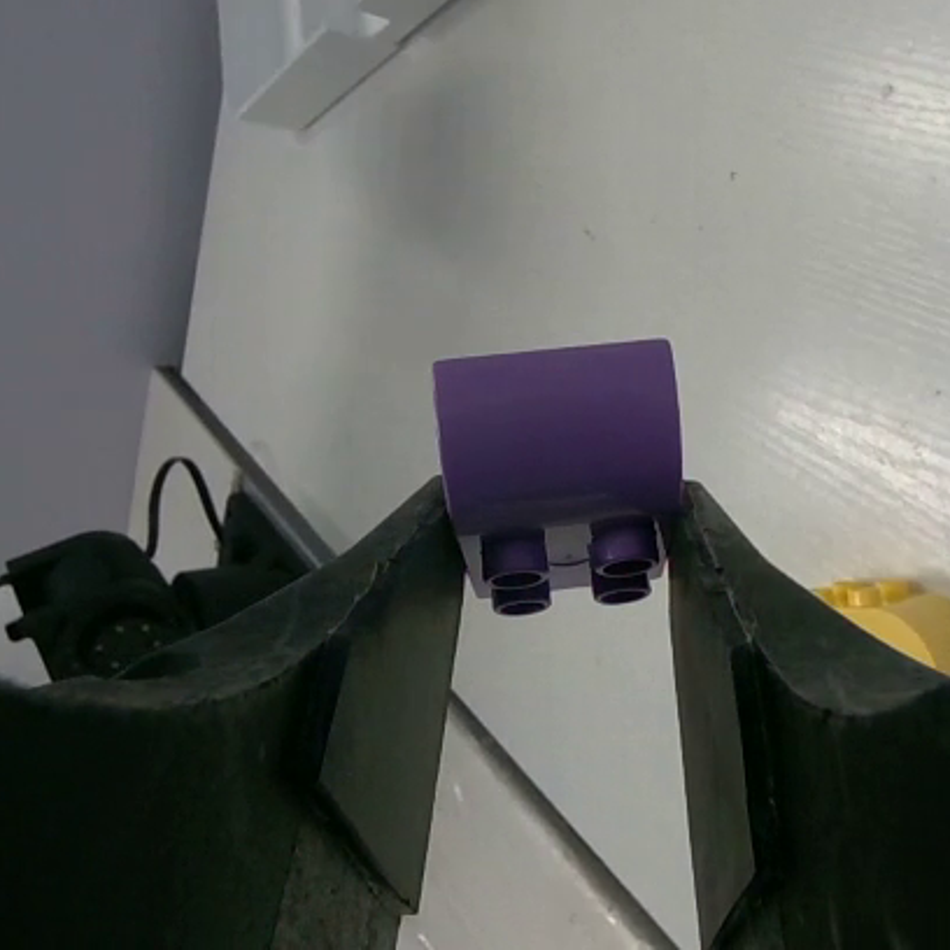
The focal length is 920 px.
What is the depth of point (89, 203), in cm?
68.5
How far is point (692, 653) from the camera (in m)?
0.102
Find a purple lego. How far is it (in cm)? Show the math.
Pixel: (559, 443)
Edge pixels: (448, 490), (679, 468)
Size in pixels = √((679 - 448)² + (490 - 468)²) = 232 px
Actual size ≈ 3.1 cm
Distance from the camera = focal length × actual size / size in pixels = 920 × 3.1 / 232 = 12.3 cm
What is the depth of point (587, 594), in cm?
38.3
